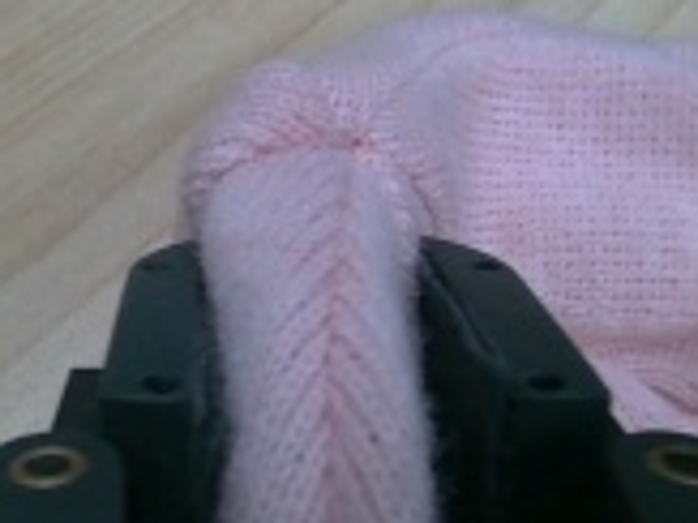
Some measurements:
Input: Need depth of point [404, 165] from the camera. [inches] Leave out the unit.
Output: 4.4
Input: Farther one, point [438, 130] or point [246, 409]?
Output: point [438, 130]
Input: Does point [92, 512] appear closer to the camera than point [417, 297] in this picture?
Output: Yep.
Input: What's the depth of point [177, 383] in this frame? [inches] Leave out the unit.
Output: 3.1
Input: What depth would a depth sensor at the camera report for point [691, 495]? [inches] Leave out the unit.
Output: 2.8
